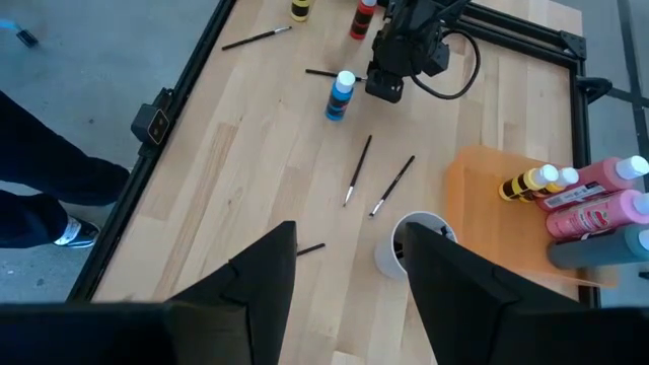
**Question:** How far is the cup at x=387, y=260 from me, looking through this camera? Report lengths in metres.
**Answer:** approximately 0.429 metres

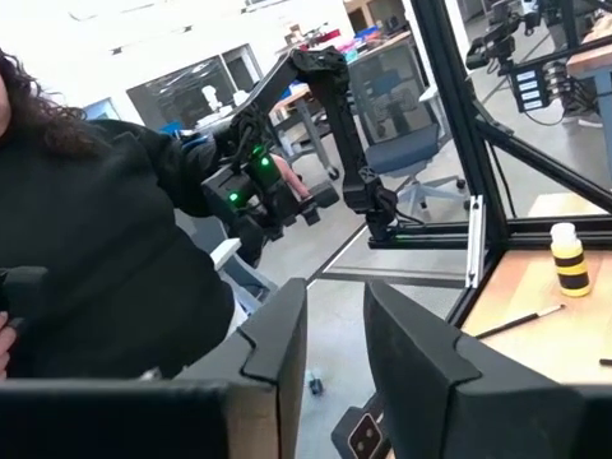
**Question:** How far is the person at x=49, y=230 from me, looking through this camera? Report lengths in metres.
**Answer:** approximately 0.501 metres

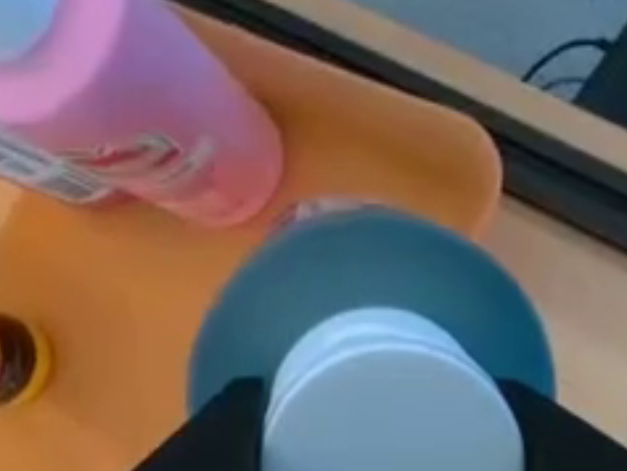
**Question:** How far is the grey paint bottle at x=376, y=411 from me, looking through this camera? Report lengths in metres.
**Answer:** approximately 0.089 metres

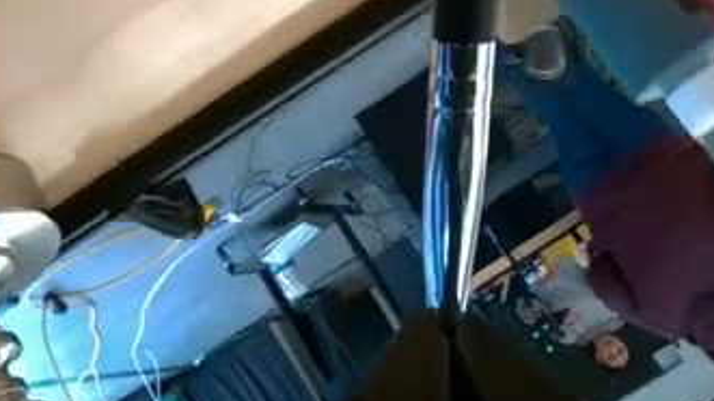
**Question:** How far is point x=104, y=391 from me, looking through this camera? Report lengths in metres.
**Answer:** approximately 4.263 metres

